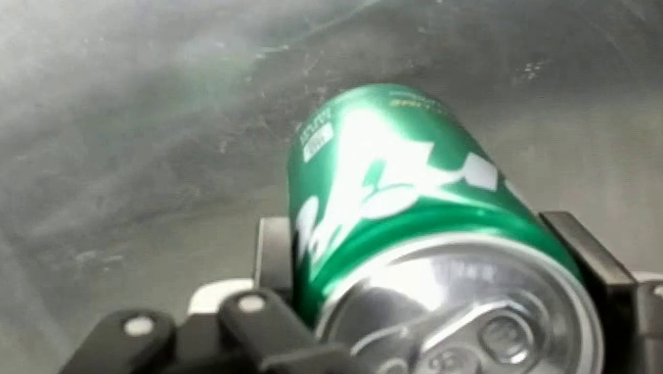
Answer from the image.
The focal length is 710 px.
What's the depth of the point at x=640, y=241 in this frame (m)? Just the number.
0.294

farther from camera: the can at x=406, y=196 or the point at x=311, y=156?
point at x=311, y=156

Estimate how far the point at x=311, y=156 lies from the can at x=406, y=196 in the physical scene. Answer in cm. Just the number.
4.6

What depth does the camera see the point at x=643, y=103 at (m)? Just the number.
0.270

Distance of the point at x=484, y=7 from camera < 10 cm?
nope

